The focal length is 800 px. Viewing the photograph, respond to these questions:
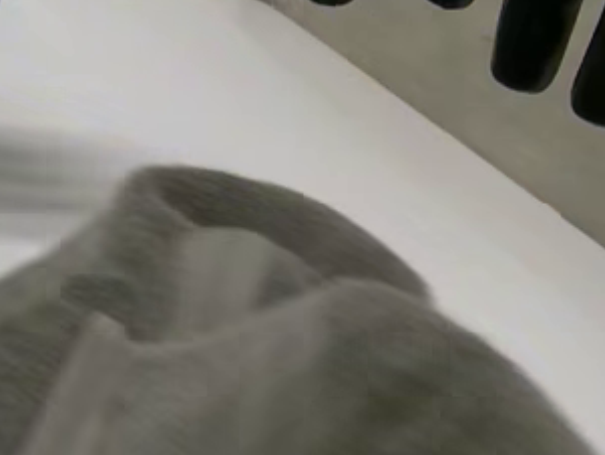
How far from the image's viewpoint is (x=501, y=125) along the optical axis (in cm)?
78.6

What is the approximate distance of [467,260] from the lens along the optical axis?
1.829 ft

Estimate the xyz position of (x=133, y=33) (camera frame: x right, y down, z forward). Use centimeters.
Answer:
(-14.6, -16.6, 69.7)

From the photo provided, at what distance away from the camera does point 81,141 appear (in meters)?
0.474

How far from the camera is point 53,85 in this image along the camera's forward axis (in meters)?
0.528

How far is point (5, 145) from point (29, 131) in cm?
2.7

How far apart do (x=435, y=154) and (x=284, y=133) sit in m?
0.185

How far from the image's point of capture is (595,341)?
0.531 m

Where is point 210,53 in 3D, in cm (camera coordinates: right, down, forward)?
(-8.4, -15.6, 73.3)

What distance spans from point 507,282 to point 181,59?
1.084 ft

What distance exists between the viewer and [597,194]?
0.719 meters

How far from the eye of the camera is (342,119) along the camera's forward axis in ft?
2.351

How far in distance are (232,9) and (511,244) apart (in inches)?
18.10

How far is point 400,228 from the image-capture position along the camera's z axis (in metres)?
0.559

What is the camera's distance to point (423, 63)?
33.43 inches

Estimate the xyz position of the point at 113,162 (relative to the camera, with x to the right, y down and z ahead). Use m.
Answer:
(-0.111, -0.038, 0.468)
